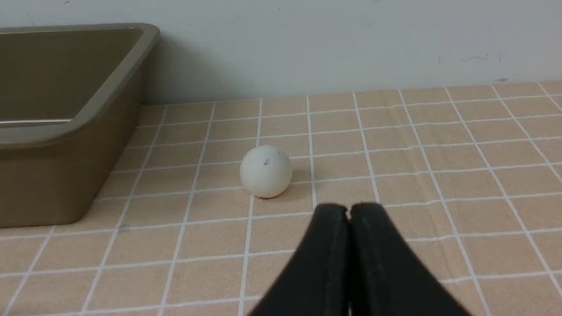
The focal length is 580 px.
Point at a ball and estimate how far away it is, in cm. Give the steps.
Location: (264, 164)
Endpoints: (240, 171), (292, 171)
Apparent size = 292 - 240 = 52 px
Real size ≈ 3.8 cm
Distance from the camera = focal length * real size / apparent size = 580 * 3.8 / 52 = 42.4 cm
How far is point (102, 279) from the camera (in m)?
0.376
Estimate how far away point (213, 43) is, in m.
0.583
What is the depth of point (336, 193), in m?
0.447
